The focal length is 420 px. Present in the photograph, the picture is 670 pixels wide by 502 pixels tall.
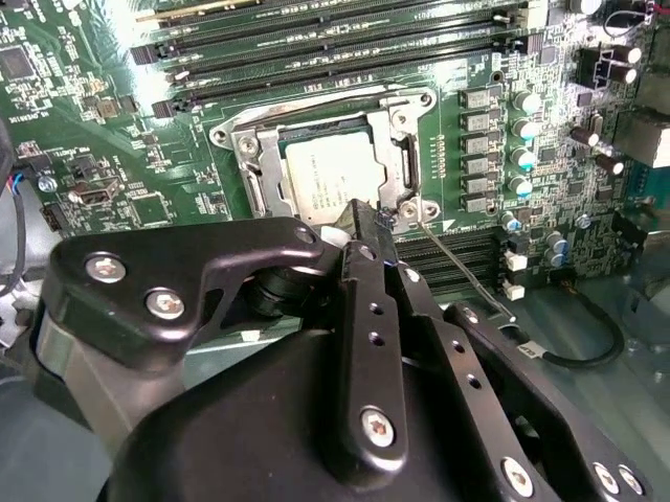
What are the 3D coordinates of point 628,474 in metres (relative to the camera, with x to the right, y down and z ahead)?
(0.059, 0.045, 0.082)

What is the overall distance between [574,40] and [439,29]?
0.060m

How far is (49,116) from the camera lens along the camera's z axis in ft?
0.593

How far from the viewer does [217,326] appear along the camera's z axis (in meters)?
0.098

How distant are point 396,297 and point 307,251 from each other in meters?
0.030

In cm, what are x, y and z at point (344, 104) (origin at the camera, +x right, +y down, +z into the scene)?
(0.5, -6.4, 18.3)

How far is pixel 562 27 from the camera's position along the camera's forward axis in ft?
0.564

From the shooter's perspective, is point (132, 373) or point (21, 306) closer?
point (132, 373)

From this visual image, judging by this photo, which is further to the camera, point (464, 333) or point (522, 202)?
point (522, 202)

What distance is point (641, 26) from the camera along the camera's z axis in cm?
17.0

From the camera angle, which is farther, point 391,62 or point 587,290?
point 587,290

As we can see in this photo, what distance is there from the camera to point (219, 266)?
0.286 feet

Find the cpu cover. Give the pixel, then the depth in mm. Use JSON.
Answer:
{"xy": [404, 157], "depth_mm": 193}

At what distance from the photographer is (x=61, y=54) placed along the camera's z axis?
0.552 ft

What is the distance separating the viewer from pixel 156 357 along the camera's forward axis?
0.220ft

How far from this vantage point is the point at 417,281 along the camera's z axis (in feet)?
0.409

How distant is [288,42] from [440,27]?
2.45 inches

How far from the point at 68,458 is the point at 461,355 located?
0.205 meters

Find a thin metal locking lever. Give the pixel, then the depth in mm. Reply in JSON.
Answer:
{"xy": [461, 267], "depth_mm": 229}
